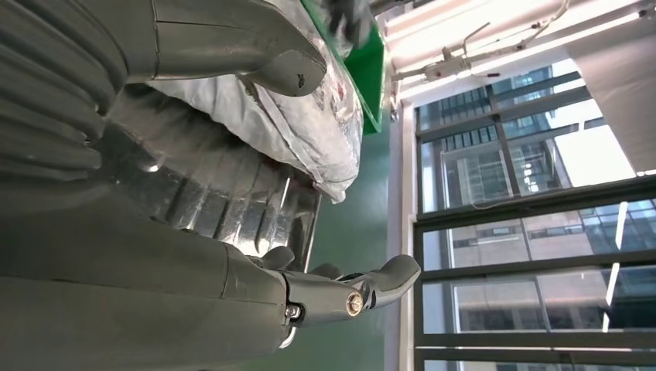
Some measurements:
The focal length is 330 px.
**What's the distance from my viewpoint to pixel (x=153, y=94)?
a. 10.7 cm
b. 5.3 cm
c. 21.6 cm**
c

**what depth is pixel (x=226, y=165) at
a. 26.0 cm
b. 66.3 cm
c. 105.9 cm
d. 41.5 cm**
a

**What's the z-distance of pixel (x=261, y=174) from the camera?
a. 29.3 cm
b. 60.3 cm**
a

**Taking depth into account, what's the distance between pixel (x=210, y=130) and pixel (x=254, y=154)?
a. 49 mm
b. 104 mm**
a

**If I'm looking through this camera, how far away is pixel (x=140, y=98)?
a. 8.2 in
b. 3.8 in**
a

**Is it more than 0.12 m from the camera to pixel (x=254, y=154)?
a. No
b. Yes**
b

